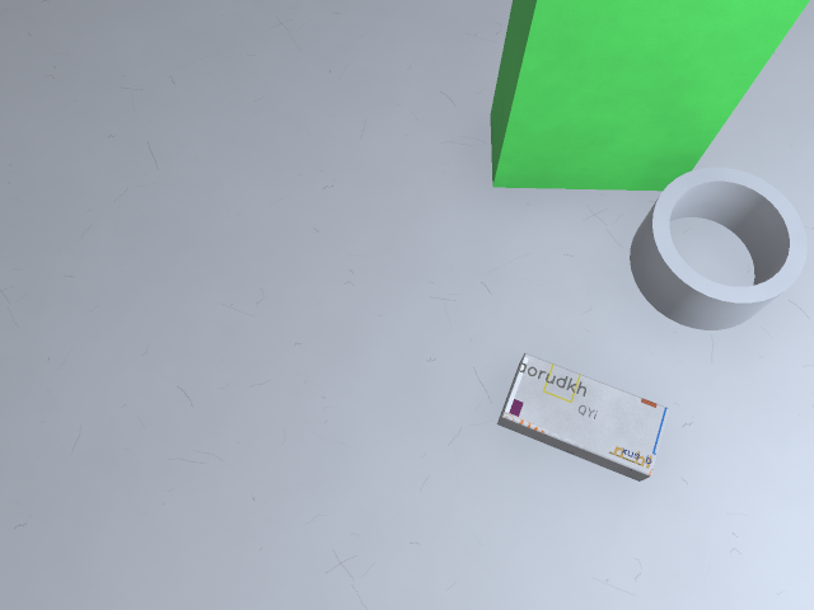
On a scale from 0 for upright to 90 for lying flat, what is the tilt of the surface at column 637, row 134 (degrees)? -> 0
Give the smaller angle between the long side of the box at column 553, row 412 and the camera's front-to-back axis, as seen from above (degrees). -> 70
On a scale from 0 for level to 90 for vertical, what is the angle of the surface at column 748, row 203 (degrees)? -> 90
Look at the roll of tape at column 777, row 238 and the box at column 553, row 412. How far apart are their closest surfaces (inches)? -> 2.7
